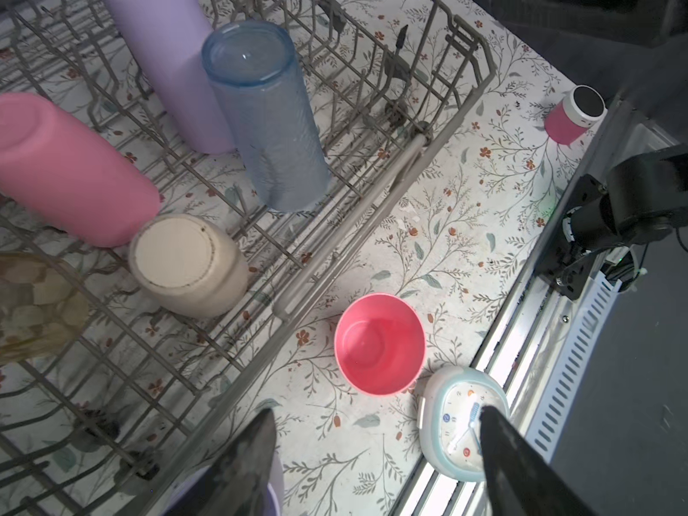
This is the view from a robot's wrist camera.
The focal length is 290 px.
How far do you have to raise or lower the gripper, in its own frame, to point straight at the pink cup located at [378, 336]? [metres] Down by 0.142 m
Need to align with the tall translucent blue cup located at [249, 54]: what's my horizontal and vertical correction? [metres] Left by 0.089 m, up by 0.117 m
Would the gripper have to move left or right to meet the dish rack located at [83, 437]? Left
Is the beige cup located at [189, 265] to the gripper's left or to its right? Left
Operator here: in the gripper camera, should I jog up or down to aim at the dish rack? Down
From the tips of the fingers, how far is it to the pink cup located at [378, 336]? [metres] 0.249 m
